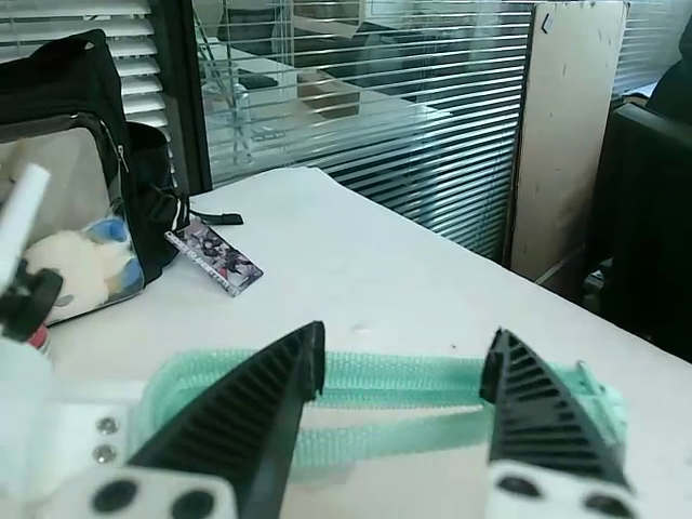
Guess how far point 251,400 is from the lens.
3.9in
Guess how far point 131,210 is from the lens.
17.8in
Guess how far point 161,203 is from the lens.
18.7in
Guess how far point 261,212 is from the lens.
23.9in
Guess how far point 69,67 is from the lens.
15.7in
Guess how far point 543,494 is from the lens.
2.9in
